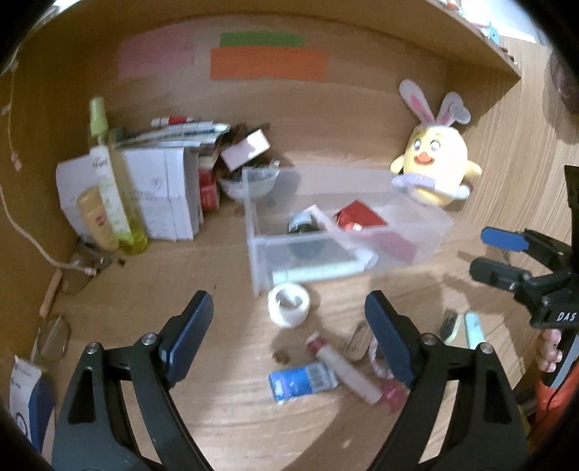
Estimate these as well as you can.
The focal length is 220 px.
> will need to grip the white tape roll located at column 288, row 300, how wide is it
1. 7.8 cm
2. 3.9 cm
2
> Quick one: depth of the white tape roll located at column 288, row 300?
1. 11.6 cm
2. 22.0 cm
2
